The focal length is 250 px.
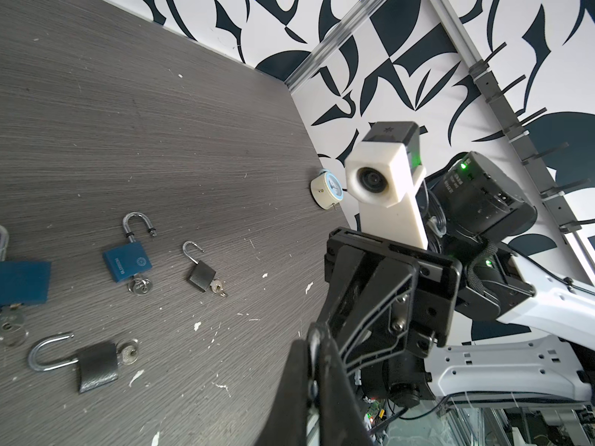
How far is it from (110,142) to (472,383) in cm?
60.6

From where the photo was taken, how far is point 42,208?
10.70 inches

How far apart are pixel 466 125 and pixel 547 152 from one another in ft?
0.562

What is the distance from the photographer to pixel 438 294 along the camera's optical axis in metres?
0.167

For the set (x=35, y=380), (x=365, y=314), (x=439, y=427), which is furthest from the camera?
(x=439, y=427)

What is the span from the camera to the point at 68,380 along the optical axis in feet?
0.793

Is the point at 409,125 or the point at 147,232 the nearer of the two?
the point at 409,125

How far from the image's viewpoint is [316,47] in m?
0.767

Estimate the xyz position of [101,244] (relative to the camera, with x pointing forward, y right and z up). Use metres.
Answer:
(0.296, -0.220, -0.022)

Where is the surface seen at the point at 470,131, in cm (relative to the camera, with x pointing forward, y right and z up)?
(58.9, 43.0, 21.2)

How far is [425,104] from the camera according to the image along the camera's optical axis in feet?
2.090

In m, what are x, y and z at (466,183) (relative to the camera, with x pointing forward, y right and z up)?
(0.199, 0.141, 0.031)

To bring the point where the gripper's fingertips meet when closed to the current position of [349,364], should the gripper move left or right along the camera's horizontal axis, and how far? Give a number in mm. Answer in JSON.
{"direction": "right", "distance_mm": 26}

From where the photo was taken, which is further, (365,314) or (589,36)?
(589,36)

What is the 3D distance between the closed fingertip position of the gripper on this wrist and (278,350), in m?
0.346

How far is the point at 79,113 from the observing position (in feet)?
1.085

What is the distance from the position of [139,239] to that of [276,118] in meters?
0.478

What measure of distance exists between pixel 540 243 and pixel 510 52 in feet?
1.349

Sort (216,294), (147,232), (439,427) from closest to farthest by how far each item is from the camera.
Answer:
(147,232)
(216,294)
(439,427)

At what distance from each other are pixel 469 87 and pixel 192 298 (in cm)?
72.7

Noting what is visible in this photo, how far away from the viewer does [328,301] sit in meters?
0.159

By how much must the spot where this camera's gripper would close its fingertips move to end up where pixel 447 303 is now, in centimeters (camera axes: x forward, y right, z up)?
(6.8, 9.6, -0.3)

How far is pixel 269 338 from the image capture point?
1.331 feet

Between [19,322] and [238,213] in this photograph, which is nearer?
[19,322]

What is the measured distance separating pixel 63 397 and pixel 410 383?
17.25 inches

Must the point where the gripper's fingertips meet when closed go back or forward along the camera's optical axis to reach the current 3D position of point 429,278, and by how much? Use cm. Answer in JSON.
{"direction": "forward", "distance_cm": 7.4}

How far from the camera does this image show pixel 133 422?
26.2 centimetres
